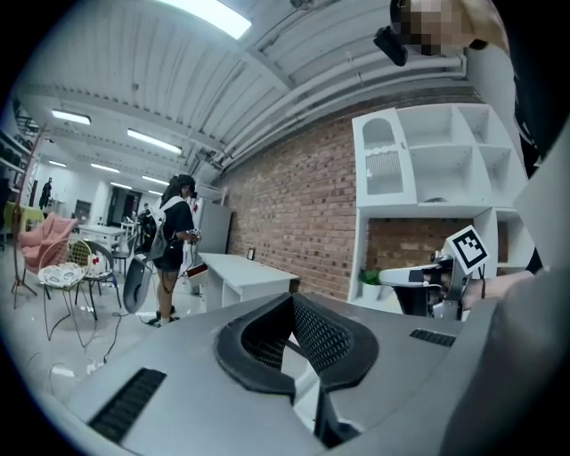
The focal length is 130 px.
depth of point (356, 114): 3.4 ft
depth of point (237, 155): 7.4 ft
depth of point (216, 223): 6.7 ft
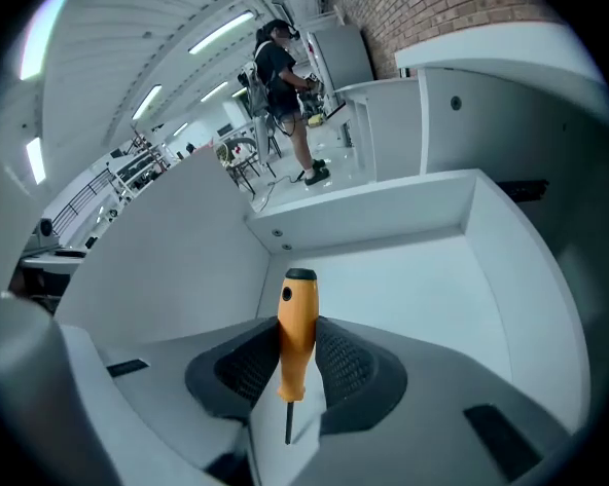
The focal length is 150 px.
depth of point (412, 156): 2.0 ft
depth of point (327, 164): 5.5 ft
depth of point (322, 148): 6.9 ft
